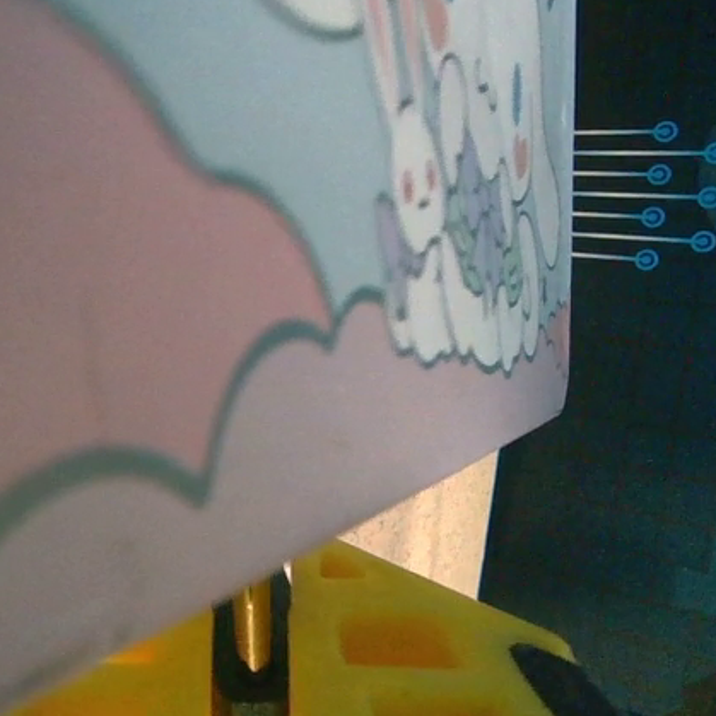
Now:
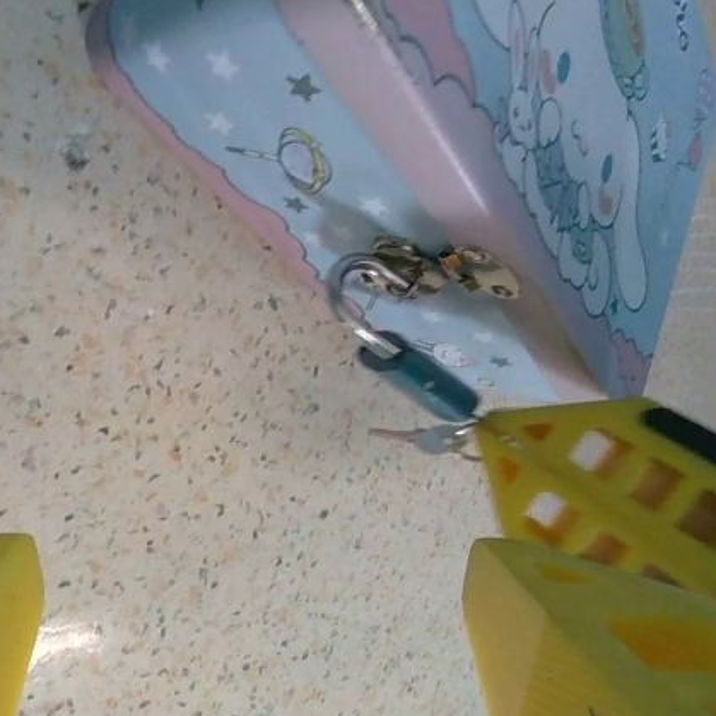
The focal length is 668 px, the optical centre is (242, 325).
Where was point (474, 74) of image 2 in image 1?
moved
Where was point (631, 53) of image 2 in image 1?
out of view
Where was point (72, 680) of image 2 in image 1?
out of view
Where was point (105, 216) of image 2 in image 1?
out of view
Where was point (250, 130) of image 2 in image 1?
out of view
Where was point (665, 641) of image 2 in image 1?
on the gripper
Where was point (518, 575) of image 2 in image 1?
on the gripper
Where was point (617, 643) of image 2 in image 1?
on the gripper
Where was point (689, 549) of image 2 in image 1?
out of view
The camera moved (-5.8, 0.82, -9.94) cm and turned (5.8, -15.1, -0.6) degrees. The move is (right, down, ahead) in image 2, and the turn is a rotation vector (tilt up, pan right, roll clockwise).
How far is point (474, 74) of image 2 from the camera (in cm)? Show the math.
In image 1: it moved, so can't triangulate
Estimated depth ≈ 12.1 cm
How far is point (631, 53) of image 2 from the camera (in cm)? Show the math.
In image 1: out of view, so can't triangulate
Estimated depth ≈ 17.1 cm
